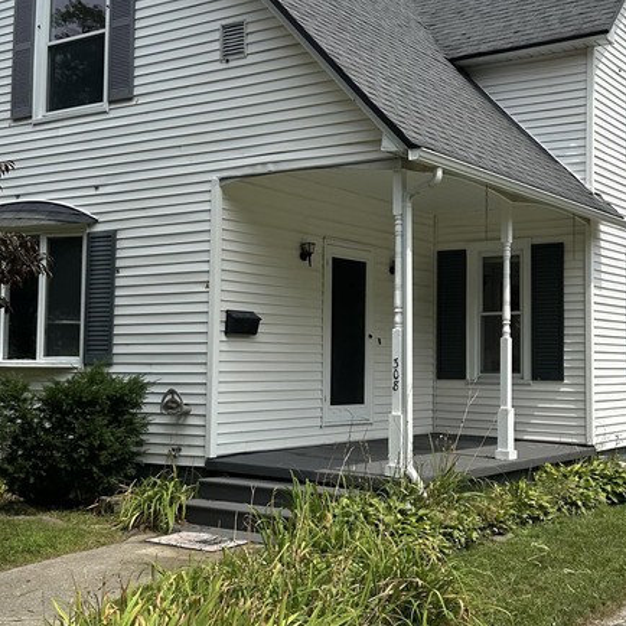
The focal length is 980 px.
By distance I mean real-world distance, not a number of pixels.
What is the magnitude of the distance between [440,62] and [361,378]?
394 centimetres

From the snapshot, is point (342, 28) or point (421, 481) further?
point (342, 28)

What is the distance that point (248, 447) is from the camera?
9.66 metres

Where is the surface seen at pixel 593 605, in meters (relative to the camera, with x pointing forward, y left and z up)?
(5.93, -1.72, -1.80)

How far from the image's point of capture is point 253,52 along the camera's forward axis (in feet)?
31.1

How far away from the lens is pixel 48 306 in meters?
10.9

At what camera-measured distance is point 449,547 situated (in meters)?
6.85

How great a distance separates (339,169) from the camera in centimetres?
903

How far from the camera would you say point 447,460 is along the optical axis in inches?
350

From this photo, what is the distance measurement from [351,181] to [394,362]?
107 inches

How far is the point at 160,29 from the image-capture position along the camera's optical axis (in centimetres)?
1031

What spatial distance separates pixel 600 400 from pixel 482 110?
142 inches

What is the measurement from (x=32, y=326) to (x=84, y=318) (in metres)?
0.77

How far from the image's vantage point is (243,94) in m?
9.53

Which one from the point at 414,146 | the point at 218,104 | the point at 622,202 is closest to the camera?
the point at 414,146

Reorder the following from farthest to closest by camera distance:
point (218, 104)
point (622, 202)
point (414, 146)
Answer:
point (622, 202) > point (218, 104) > point (414, 146)

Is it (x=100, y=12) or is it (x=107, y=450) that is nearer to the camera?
(x=107, y=450)

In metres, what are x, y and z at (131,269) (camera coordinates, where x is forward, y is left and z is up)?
(10.31, 1.85, 0.46)

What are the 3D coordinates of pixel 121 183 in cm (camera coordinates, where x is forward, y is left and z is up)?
(1053, 200, 137)

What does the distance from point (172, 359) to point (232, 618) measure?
587cm

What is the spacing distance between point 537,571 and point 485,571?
0.63 m

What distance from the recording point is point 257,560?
540 cm

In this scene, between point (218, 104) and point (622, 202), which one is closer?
point (218, 104)
